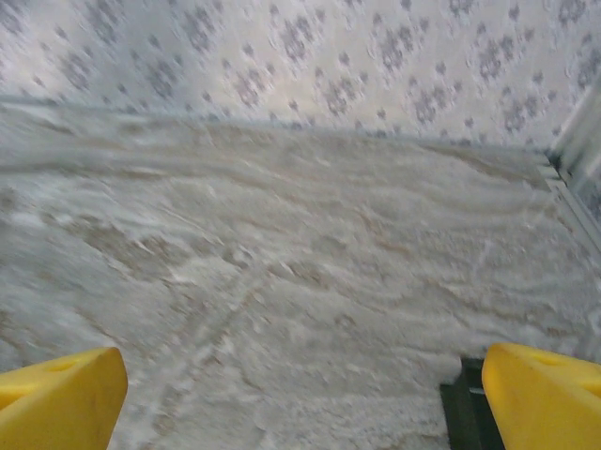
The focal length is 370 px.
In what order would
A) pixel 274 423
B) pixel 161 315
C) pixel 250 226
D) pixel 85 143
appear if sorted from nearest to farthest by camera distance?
pixel 274 423 → pixel 161 315 → pixel 250 226 → pixel 85 143

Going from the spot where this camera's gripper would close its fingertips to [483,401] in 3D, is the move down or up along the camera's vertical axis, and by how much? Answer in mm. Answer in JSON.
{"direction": "down", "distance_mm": 61}

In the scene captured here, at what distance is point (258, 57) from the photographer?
444mm

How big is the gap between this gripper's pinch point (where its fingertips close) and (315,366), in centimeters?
16.7

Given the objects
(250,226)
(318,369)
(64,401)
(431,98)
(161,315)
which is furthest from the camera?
(431,98)

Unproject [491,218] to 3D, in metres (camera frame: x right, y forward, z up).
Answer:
(0.192, 0.369, 0.007)

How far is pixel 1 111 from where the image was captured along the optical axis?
46.0 centimetres

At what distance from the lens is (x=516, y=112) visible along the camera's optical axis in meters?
0.466

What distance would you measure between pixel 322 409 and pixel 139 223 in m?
0.226

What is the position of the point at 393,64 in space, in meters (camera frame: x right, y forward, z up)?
(0.110, 0.437, 0.194)

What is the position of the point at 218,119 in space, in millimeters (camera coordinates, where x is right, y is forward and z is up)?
(-109, 477, 138)

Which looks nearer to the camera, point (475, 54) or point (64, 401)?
point (64, 401)

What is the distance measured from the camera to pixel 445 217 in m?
0.365

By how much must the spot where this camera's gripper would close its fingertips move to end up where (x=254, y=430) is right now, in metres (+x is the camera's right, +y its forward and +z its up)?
(-0.030, 0.124, -0.088)

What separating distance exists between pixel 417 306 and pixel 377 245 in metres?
0.068

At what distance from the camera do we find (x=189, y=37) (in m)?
0.435

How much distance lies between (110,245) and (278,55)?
291 millimetres

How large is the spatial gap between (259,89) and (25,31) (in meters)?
0.292

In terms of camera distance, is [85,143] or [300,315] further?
[85,143]

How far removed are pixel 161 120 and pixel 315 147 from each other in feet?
0.665

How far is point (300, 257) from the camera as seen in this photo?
31.7 cm

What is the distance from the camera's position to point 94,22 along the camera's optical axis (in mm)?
432

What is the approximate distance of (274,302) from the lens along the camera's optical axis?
0.930 ft

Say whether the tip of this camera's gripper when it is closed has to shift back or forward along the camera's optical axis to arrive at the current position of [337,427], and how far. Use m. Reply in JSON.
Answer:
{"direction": "forward", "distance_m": 0.129}

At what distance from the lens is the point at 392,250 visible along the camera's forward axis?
0.329m

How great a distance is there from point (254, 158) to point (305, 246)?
0.469 ft
